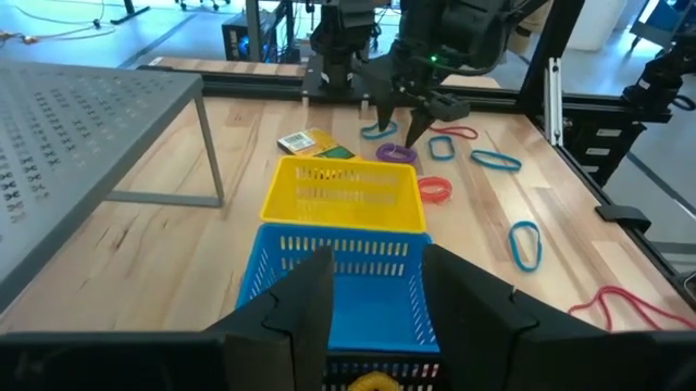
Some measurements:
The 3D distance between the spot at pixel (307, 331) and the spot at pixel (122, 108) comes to 27.4 cm.
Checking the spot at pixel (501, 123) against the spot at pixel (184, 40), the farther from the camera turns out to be the spot at pixel (184, 40).
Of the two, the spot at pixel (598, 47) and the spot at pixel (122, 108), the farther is the spot at pixel (598, 47).
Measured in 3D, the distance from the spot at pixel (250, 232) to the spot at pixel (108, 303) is 14.1 cm.
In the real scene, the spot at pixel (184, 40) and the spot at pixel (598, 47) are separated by 406.3 cm, point to point.
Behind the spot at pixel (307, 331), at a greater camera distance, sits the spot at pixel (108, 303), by 24.2 cm.
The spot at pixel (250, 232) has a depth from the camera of 38.4 cm.
